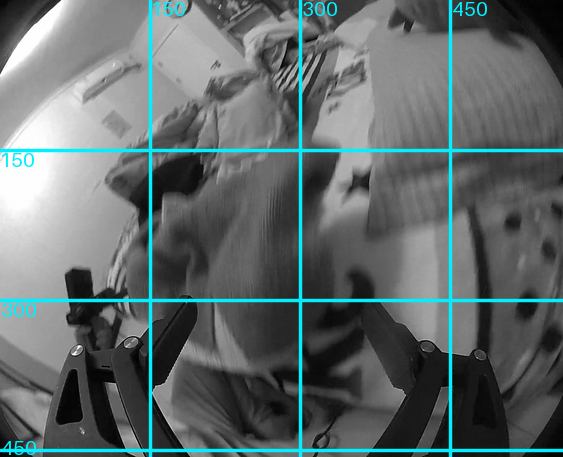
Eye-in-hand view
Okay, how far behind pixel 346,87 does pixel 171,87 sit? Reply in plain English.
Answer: Behind pixel 346,87, at a greater camera distance, sits pixel 171,87, by 221.0 centimetres.
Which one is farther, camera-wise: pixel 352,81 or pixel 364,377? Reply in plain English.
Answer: Comparing how far pixel 352,81 and pixel 364,377 are from the camera, the farther is pixel 352,81.
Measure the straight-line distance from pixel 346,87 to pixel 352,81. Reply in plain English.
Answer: The actual distance between pixel 346,87 and pixel 352,81 is close to 3.1 centimetres.
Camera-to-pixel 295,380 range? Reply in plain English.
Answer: Pixel 295,380 sits 15.5 centimetres from the camera.
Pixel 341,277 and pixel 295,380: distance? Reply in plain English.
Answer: The straight-line distance between pixel 341,277 and pixel 295,380 is 9.7 centimetres.
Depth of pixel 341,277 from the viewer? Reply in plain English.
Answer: Pixel 341,277 appears at a camera distance of 17.3 centimetres.
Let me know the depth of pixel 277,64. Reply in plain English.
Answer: The scene depth at pixel 277,64 is 136.0 centimetres.
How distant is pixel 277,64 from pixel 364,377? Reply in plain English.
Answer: The actual distance between pixel 364,377 and pixel 277,64 is close to 198.7 centimetres.
